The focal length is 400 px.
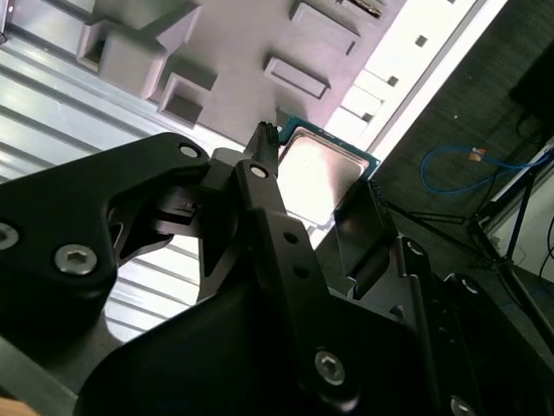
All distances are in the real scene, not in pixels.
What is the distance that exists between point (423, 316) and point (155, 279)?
44.9 cm

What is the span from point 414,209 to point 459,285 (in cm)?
141.1

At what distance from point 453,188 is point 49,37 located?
1340mm

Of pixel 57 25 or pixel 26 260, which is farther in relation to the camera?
pixel 57 25

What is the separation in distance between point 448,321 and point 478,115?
1332mm

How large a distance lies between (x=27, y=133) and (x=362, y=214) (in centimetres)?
37.0

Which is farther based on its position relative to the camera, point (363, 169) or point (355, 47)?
point (355, 47)

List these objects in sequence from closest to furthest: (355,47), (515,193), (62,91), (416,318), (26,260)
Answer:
(26,260) → (416,318) → (355,47) → (62,91) → (515,193)

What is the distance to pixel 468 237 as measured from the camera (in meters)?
1.451

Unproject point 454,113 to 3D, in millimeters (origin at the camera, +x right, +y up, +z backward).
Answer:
(562, 299, -1234)

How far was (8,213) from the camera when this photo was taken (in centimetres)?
6.7

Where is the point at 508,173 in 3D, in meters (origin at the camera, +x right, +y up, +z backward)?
(0.795, 0.118, -1.341)

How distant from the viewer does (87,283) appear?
63mm

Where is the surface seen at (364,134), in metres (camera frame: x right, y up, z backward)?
(0.085, 0.072, -0.384)

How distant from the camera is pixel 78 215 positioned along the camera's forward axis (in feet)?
0.241

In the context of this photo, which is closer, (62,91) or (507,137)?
(62,91)

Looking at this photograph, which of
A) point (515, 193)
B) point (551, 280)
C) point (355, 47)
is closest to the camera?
point (355, 47)

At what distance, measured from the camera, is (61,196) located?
2.98 inches

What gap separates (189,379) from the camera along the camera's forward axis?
61 millimetres

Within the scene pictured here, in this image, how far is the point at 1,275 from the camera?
0.060 m

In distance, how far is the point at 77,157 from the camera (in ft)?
1.317

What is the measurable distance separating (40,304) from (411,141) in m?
1.344

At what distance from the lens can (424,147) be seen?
4.285 ft
